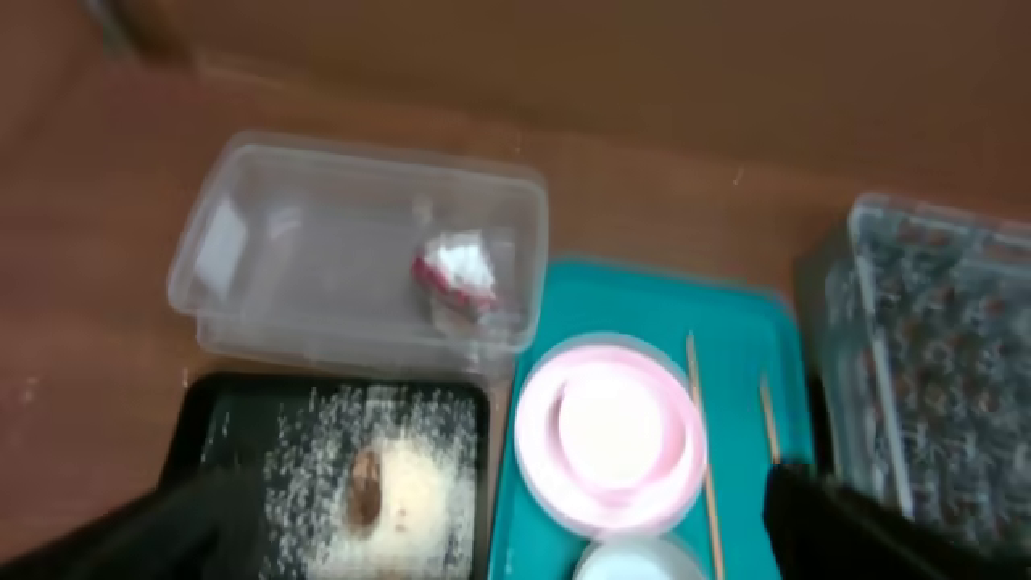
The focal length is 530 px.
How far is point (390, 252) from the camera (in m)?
0.587
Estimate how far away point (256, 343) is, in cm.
49.6
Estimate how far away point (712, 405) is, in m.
0.547
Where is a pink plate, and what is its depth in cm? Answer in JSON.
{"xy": [609, 432], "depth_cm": 50.9}
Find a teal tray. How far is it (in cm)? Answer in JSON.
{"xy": [603, 298], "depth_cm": 59.2}
